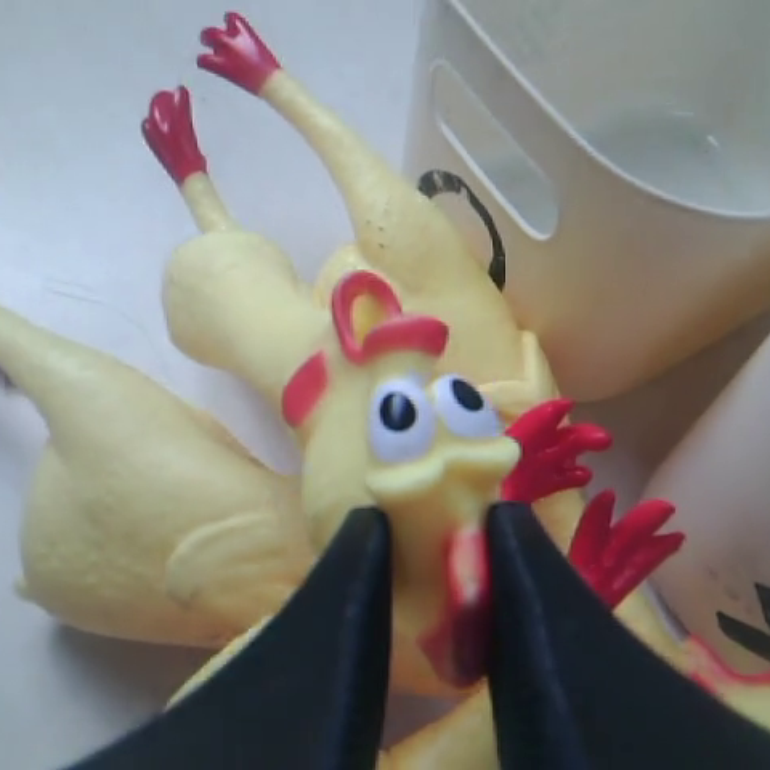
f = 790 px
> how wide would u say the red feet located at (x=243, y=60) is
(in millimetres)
It measures about 22 mm.
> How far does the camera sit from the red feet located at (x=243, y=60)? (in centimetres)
I'd estimate 30.9 cm.
